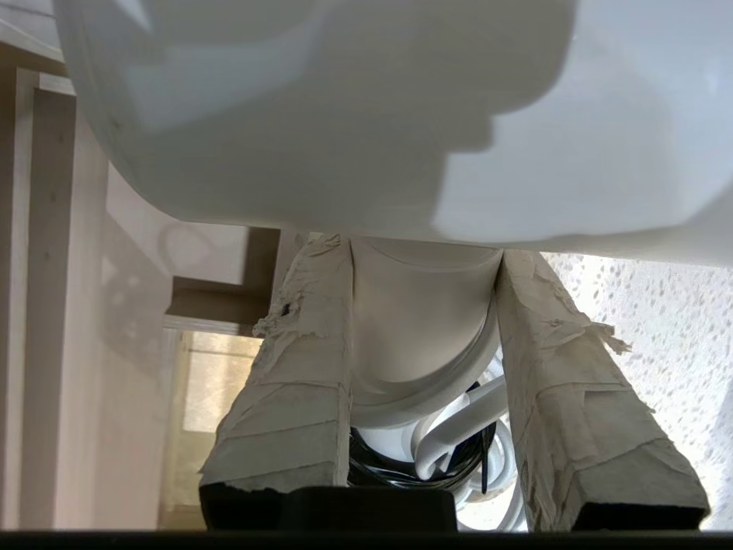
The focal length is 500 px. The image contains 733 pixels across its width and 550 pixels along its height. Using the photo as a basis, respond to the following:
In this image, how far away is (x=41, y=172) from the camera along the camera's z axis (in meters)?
0.66

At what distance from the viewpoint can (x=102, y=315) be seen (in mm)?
786

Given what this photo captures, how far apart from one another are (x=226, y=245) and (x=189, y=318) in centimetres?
15.4

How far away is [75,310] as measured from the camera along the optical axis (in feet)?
2.51

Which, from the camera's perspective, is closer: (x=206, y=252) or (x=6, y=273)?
(x=6, y=273)

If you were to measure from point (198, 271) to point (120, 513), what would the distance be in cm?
45.2

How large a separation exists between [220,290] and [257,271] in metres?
0.06

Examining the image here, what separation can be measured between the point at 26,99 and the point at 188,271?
1.006 ft

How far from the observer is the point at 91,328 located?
78.2 cm

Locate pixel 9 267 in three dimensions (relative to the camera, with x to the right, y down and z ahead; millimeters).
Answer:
(-436, -9, 622)

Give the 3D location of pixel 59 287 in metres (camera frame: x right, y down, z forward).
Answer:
(-0.443, 0.017, 0.734)

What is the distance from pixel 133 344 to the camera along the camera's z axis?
0.81 metres

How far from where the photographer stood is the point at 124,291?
2.580 ft

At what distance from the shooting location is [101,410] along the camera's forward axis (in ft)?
2.71

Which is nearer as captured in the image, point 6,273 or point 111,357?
point 6,273

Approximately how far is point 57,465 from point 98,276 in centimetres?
29.9

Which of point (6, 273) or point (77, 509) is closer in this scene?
point (6, 273)

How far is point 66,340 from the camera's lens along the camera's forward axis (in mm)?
759

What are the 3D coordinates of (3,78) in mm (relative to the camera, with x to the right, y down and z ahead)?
(-398, -216, 559)

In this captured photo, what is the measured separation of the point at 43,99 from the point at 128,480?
613 millimetres

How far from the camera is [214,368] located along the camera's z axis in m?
0.85
